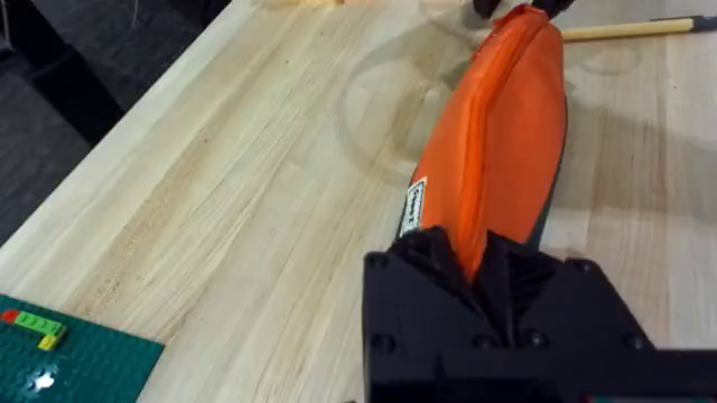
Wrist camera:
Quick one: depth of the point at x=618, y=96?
It's about 33.0 cm away.
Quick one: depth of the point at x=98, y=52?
It's about 209.8 cm away.
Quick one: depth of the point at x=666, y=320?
It's about 23.1 cm away.
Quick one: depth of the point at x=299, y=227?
It's about 29.6 cm away.
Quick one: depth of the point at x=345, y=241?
It's about 28.5 cm away.
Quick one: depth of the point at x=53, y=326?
It's about 25.8 cm away.
